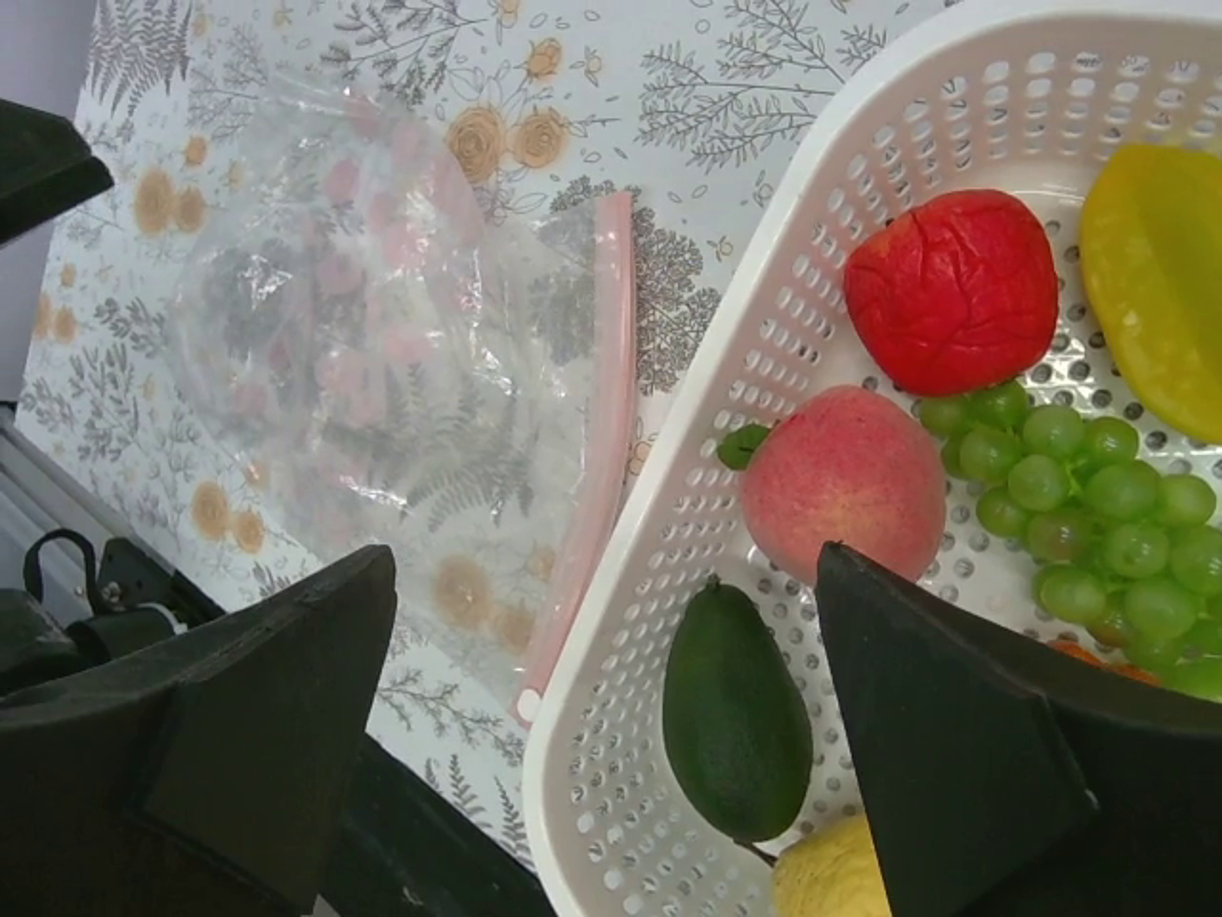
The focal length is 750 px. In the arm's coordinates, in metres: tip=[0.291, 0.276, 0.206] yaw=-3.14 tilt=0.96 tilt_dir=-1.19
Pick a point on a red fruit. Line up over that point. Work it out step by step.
Red fruit: at (951, 287)
Spot straight below the gripper: (771, 520)
Error right in the picture: about 0.055 m
Error up in the picture: about 0.074 m
Picture right, in the arm's axes = (cos(yaw), sin(yaw)) = (cos(-3.14), sin(-3.14)) = (-1.000, -0.002)
Picture up, in the arm's axes = (-sin(yaw), cos(yaw)) = (0.002, -1.000)
Move = error right * picture right + error up * picture up = 0.055 * (-1.000, -0.002) + 0.074 * (0.002, -1.000) = (-0.055, -0.074) m
Target = tip + move = (0.291, 0.276) + (-0.055, -0.074) = (0.236, 0.202) m
Distance to move = sqrt((-0.055)^2 + (-0.074)^2) = 0.092 m
Already lined up (within 0.02 m)? 0.092 >= 0.02, so no
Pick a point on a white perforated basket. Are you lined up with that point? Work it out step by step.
White perforated basket: at (1007, 94)
Spot straight below the gripper: (771, 520)
Error right in the picture: about 0.070 m
Error up in the picture: about 0.134 m
Picture right, in the arm's axes = (cos(yaw), sin(yaw)) = (cos(-3.14), sin(-3.14)) = (-1.000, -0.002)
Picture up, in the arm's axes = (-sin(yaw), cos(yaw)) = (0.002, -1.000)
Move = error right * picture right + error up * picture up = 0.070 * (-1.000, -0.002) + 0.134 * (0.002, -1.000) = (-0.070, -0.134) m
Target = tip + move = (0.291, 0.276) + (-0.070, -0.134) = (0.221, 0.142) m
Distance to move = sqrt((-0.070)^2 + (-0.134)^2) = 0.151 m
Lined up (within 0.02 m)? 0.151 >= 0.02, so no
